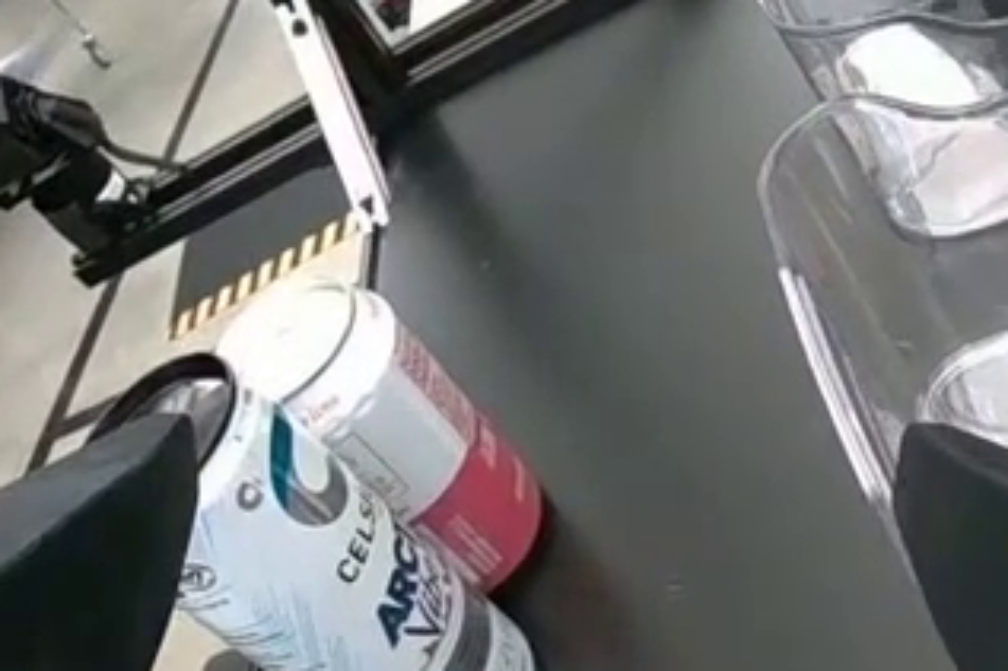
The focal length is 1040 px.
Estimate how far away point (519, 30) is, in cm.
64.0
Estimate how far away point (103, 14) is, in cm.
492.0
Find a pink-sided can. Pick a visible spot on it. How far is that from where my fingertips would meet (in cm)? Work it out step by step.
Where the fingertips would meet: pixel (552, 450), depth: about 10.9 cm
Pink-sided can: pixel (316, 348), depth: about 30.9 cm
Ahead = object depth - fingertip depth = 30.9 - 10.9 = 20.0 cm
Right of the fingertips: about -5.1 cm
Down from the fingertips: about 0.4 cm
Total distance = sqrt(ahead^2 + right^2 + down^2) = sqrt(20.0^2 + (-5.1)^2 + 0.4^2) = 20.6 cm
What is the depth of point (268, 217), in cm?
68.6
